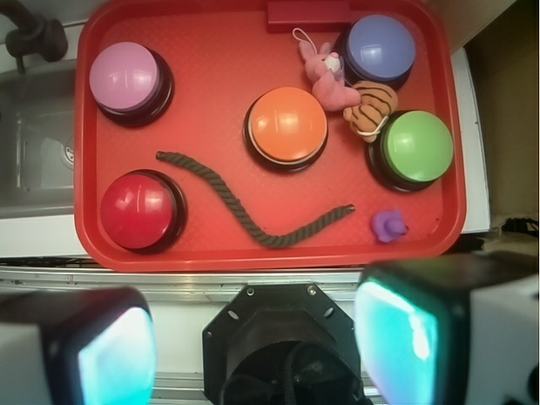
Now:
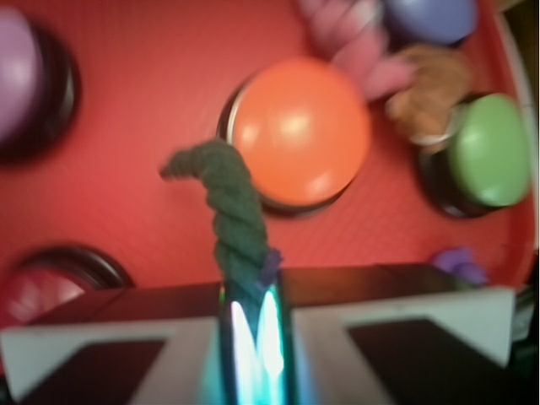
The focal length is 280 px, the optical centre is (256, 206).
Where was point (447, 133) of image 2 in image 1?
[375, 131]
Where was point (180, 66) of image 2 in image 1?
[229, 84]
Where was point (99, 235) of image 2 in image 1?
[173, 171]
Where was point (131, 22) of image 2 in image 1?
[205, 57]
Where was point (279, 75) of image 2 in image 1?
[279, 92]
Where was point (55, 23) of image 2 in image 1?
[162, 53]
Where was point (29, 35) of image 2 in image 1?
[154, 60]
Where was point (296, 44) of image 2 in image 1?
[297, 76]
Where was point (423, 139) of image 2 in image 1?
[359, 134]
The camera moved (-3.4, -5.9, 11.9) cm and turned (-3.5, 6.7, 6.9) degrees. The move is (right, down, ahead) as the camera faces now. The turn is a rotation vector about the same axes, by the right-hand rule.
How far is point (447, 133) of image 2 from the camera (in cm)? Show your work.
Same point in image 1: (375, 131)
Lens distortion: too large to triangulate
Estimated depth: about 14.9 cm
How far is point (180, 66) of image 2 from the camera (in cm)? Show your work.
Same point in image 1: (229, 84)
Lens distortion: small
Without the rotation = (229, 84) rotated by (3.5, -6.7, -6.9) degrees = (178, 67)
Shift in x = 178 - 180 = -2 px, too small to triangulate
Estimated depth: about 16.5 cm
